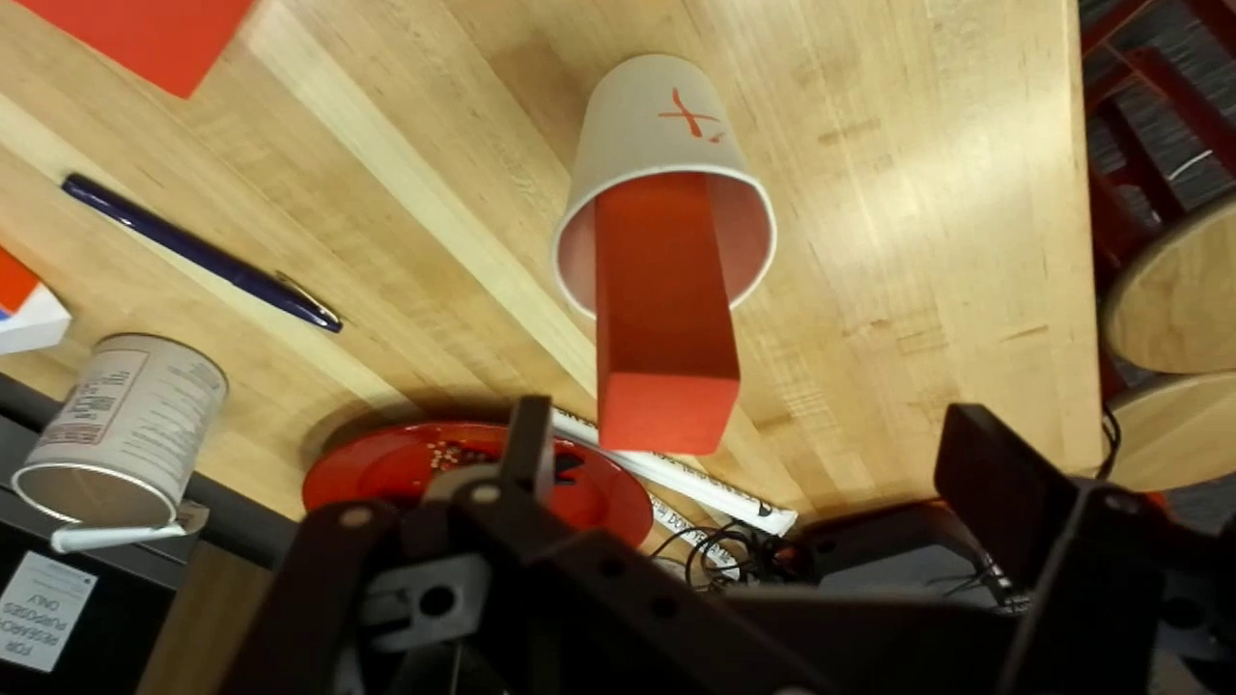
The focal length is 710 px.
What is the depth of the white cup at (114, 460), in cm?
40.8
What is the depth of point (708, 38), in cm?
27.8
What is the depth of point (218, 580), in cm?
287.1
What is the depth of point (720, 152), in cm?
22.9
